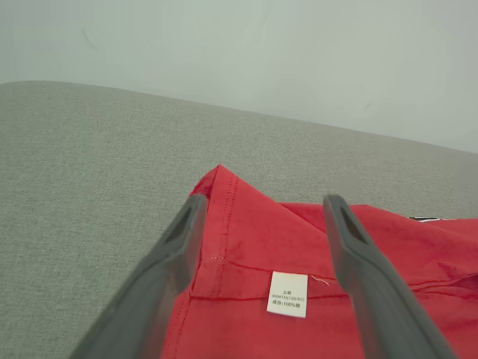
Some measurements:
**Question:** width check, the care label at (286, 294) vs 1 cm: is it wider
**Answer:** yes

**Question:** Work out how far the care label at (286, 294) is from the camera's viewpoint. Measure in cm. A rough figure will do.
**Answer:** 19

